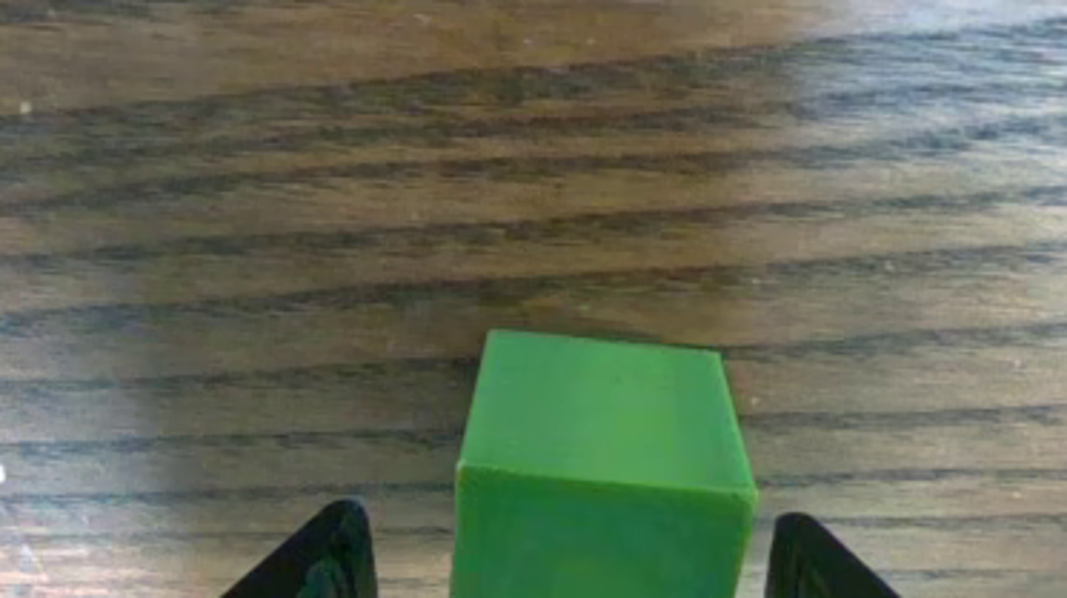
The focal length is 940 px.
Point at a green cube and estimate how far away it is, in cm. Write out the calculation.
Location: (605, 479)
Edges: (458, 508), (748, 533)
Apparent size = sqrt((748 - 458)^2 + (533 - 508)^2) = 291 px
Physical size: about 2.5 cm
Distance from the camera = focal length * physical size / apparent size = 940 * 2.5 / 291 = 8.1 cm
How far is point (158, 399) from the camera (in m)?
0.107
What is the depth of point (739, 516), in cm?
8.0
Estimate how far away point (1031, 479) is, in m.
0.109
